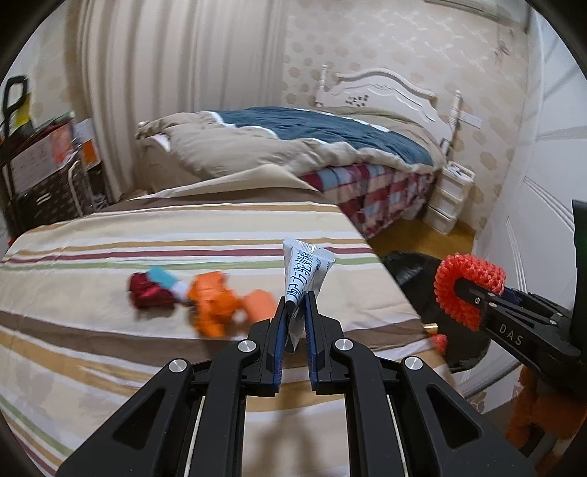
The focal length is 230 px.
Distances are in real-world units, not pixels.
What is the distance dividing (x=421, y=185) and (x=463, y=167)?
697mm

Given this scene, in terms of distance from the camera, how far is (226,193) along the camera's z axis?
371 millimetres

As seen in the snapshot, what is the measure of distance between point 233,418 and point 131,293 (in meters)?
0.22

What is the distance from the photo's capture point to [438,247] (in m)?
1.46

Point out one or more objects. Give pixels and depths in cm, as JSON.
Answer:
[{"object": "white sachet", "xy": [306, 270], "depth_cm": 12.6}]

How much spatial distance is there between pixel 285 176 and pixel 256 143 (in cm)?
18.0

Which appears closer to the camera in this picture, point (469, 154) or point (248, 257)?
point (248, 257)

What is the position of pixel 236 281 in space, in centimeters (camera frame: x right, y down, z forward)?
(-6.2, 3.8, 23.3)

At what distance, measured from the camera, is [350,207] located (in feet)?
2.38

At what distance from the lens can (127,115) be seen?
116.1cm

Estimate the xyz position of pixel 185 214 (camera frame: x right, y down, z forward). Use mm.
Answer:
(-173, -50, 323)

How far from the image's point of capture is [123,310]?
179 mm

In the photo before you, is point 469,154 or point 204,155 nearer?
point 204,155

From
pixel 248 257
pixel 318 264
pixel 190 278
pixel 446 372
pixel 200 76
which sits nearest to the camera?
pixel 318 264

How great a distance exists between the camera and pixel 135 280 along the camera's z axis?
7.53 inches

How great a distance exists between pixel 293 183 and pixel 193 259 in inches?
8.78

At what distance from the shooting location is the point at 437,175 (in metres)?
1.50

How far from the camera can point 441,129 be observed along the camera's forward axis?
4.890 ft
